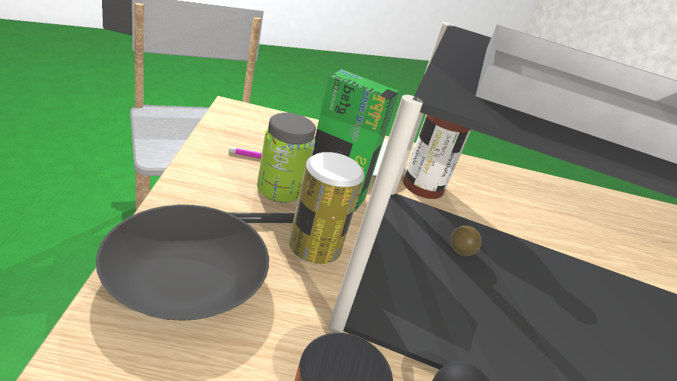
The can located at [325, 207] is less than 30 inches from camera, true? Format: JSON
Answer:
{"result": true}
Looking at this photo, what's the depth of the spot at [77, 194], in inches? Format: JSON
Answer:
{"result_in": 77.6}
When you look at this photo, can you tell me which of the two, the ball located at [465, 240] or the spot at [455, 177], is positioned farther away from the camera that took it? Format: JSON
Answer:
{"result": "spot at [455, 177]"}
